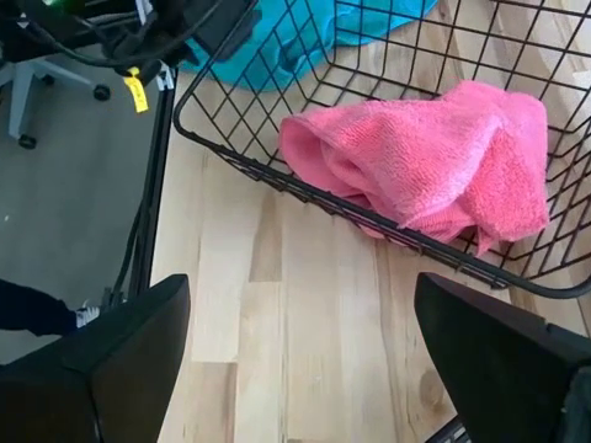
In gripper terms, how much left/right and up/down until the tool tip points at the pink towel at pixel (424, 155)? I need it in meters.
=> right: 0.09, up: 0.01
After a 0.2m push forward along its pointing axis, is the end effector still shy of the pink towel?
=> no
